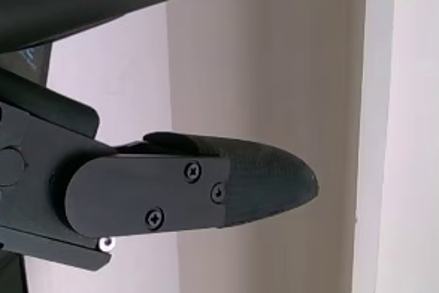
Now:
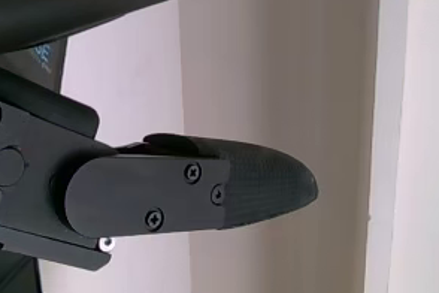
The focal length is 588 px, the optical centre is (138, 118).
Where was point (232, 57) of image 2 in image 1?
[220, 60]
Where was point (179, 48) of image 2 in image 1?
[168, 51]
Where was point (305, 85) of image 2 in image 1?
[293, 88]
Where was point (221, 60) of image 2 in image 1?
[210, 63]
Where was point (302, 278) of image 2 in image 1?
[290, 281]
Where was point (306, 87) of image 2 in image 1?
[294, 90]
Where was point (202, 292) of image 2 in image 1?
out of view
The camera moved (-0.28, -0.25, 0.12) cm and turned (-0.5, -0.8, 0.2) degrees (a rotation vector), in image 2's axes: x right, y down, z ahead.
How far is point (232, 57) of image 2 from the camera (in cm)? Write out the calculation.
Same point in image 1: (220, 60)
Lens distortion: small
With the camera's turn undone = (220, 60) rotated by (0.5, 0.8, -0.2) degrees = (228, 54)
Shift in x = 228 - 232 = -4 px, too small to triangulate
Estimated depth: about 54.8 cm
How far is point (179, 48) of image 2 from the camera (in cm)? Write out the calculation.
Same point in image 1: (168, 51)
Lens distortion: small
With the camera's turn undone = (168, 51) rotated by (0.5, 0.8, -0.2) degrees = (176, 46)
Shift in x = 176 - 179 = -3 px, too small to triangulate
Estimated depth: about 55.6 cm
